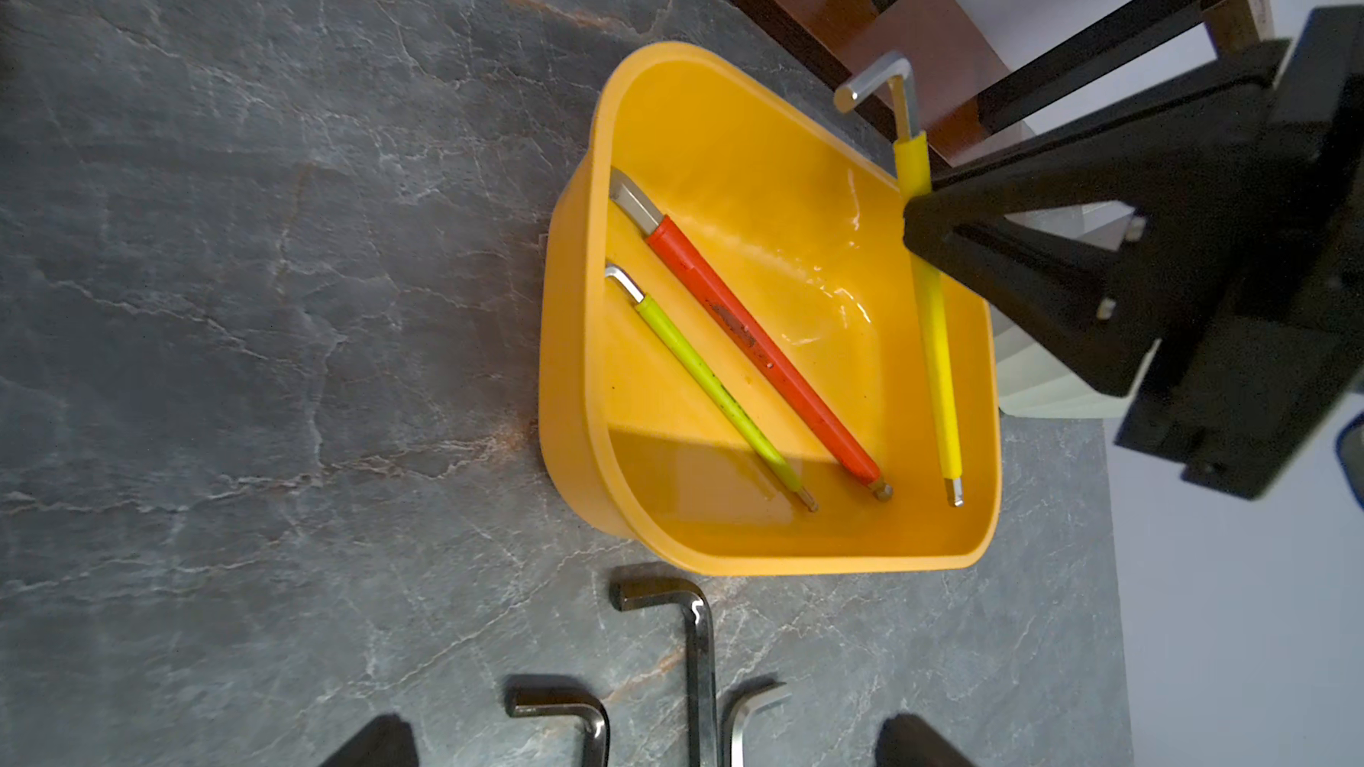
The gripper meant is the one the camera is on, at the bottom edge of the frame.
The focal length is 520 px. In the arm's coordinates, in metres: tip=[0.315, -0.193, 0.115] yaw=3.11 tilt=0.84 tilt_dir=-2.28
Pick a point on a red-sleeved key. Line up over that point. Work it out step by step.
Red-sleeved key: pixel (754, 340)
Going straight down, the gripper lands at: (469, 649)
Gap right in the picture ≈ 0.125 m
Gap up in the picture ≈ 0.122 m
Picture right, in the arm's axes = (cos(yaw), sin(yaw)) = (cos(3.11), sin(3.11)) = (-1.000, 0.032)
Picture up, in the arm's axes = (-sin(yaw), cos(yaw)) = (-0.032, -1.000)
Move = gap right * picture right + gap up * picture up = 0.125 * (-1.000, 0.032) + 0.122 * (-0.032, -1.000) = (-0.129, -0.118) m
New position = tip + move = (0.315, -0.193) + (-0.129, -0.118) = (0.186, -0.311) m
Distance to move = sqrt((-0.129)^2 + (-0.118)^2) = 0.175 m
Lined up before the move (within 0.02 m)? 0.175 >= 0.02, so no
